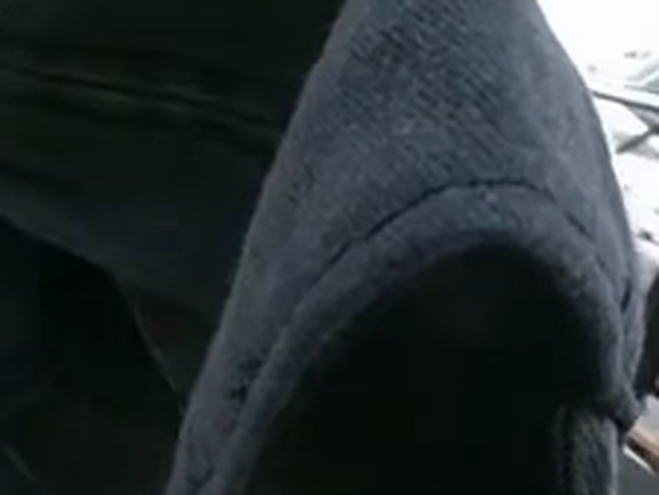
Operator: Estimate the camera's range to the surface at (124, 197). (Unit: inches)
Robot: 6.1 inches
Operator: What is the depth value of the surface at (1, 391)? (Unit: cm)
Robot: 16.8 centimetres
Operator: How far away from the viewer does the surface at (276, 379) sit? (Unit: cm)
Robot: 9.2 centimetres
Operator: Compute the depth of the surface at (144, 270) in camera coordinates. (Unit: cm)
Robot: 15.8 centimetres
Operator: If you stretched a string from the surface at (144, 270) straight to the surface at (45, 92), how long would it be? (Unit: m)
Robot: 0.031 metres
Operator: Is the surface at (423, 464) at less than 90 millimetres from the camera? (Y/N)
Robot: N
